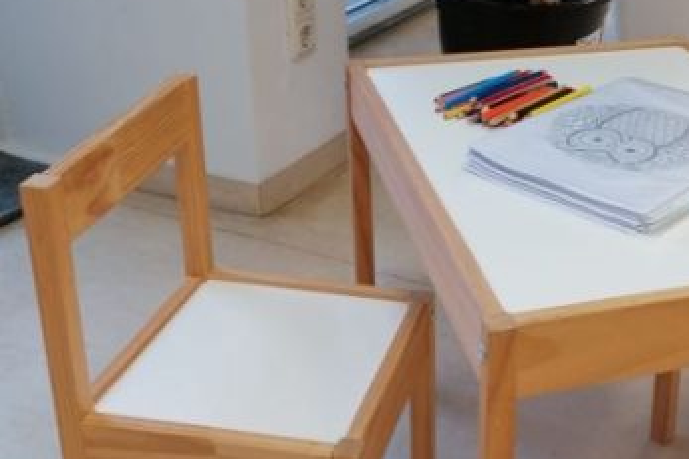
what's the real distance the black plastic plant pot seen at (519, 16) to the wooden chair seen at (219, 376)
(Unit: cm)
Roughly 127.7 centimeters

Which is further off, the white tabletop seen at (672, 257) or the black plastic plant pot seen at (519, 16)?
The black plastic plant pot

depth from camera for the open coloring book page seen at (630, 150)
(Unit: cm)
Roughly 181.1 centimeters

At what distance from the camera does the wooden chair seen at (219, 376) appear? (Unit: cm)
Roughly 181.5 centimeters

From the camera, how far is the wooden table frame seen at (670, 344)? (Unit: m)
Roughly 1.617 meters

